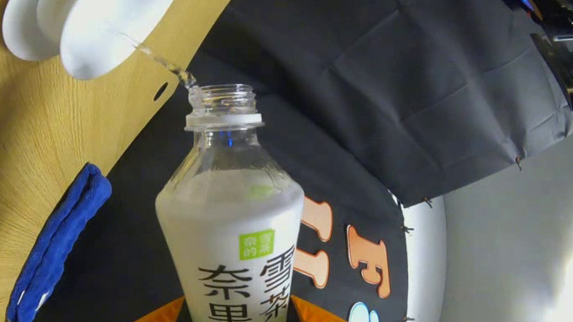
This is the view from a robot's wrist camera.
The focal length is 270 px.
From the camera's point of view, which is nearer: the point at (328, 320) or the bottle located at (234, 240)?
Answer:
The bottle located at (234, 240) is closer.
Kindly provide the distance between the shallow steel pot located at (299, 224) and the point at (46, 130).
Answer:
I'd need a view that shows the shallow steel pot, and this one doesn't.
